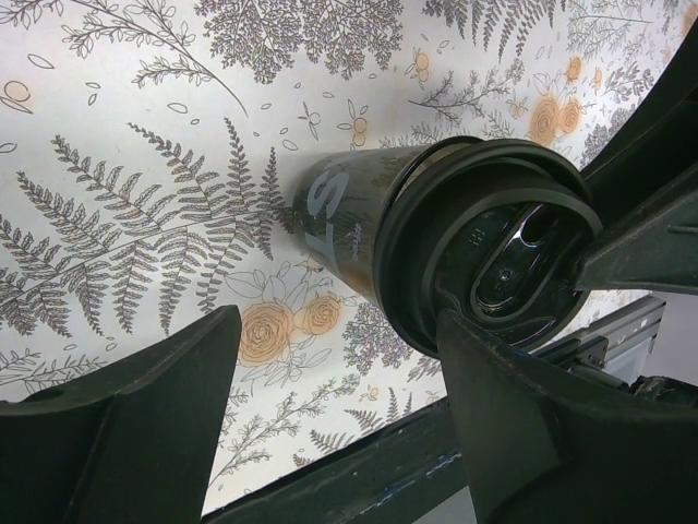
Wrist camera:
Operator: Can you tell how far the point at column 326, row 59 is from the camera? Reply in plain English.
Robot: The depth is 0.228m.
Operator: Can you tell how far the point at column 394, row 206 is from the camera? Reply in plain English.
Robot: The depth is 0.148m.
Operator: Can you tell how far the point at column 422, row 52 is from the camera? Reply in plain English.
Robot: The depth is 0.264m.
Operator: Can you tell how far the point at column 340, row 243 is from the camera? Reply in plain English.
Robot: The depth is 0.189m.
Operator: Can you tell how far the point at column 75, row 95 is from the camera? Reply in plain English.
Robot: The depth is 0.169m.
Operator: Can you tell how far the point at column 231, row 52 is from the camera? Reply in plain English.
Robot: The depth is 0.199m.
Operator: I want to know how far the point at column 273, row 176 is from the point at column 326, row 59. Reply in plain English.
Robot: Roughly 0.069m.
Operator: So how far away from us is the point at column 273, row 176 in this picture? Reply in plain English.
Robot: About 0.229m from the camera.
